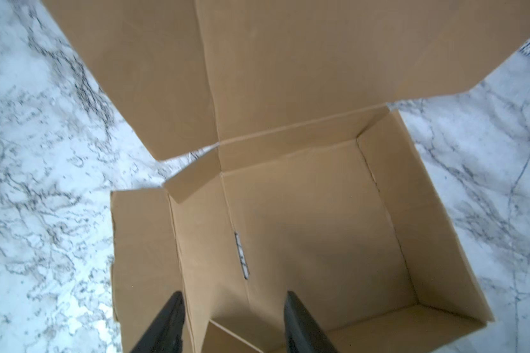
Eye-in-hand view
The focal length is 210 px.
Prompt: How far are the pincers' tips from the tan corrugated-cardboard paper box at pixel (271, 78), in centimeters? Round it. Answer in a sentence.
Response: The gap between the jaw tips and the tan corrugated-cardboard paper box at pixel (271, 78) is about 11 cm.

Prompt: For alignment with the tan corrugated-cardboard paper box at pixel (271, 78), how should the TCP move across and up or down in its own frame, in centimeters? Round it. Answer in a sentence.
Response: The gripper should go 2 cm to the right and 8 cm up.

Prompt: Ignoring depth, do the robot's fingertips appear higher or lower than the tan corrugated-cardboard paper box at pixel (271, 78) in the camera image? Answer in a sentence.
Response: The robot's fingertips are lower in the camera image.

